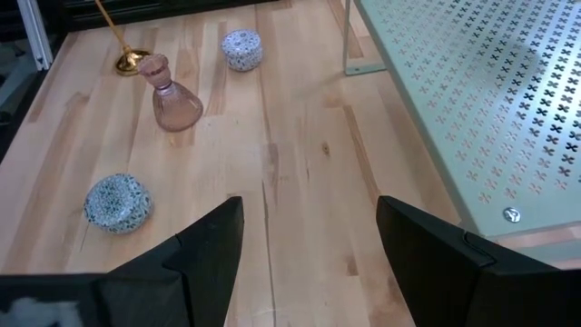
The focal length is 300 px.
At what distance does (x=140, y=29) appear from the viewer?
564 mm

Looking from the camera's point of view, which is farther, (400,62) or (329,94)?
(329,94)

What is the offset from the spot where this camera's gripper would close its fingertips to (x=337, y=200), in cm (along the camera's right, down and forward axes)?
(4.3, 2.3, 22.6)

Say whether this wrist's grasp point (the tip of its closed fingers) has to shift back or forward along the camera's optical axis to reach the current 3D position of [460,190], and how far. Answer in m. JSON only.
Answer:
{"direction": "forward", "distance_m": 0.075}

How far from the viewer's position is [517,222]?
0.170 meters

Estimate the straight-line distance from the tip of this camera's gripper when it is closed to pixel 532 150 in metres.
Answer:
0.176

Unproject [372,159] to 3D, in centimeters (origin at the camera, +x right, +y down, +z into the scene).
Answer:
(10.1, -0.5, 36.0)

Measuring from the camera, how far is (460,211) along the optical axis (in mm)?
183

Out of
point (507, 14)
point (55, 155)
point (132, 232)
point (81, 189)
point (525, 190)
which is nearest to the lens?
point (525, 190)

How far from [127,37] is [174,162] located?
12.98 inches

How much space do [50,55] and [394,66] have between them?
0.604 m

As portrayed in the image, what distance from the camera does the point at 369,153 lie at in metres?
0.366

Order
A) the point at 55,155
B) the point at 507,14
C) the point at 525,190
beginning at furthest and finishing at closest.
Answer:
the point at 55,155, the point at 507,14, the point at 525,190

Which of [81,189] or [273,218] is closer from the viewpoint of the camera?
[273,218]

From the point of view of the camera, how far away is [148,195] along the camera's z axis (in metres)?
0.334

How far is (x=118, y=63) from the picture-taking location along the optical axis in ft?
1.658

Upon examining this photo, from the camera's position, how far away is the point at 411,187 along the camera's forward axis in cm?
33.5

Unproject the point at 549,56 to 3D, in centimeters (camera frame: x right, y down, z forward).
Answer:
(21.5, -8.8, 24.1)

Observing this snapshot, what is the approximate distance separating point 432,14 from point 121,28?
563mm

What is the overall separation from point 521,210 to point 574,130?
0.080 m

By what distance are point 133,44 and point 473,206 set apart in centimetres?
58.9

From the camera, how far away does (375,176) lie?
0.347 meters

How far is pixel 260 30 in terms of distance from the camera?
52.7cm

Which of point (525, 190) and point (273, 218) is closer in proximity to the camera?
point (525, 190)

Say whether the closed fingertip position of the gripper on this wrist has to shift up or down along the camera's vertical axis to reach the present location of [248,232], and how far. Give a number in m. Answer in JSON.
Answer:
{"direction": "down", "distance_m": 0.058}

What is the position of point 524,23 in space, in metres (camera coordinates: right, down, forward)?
(0.216, -0.129, 0.268)

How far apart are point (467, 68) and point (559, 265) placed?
210 mm
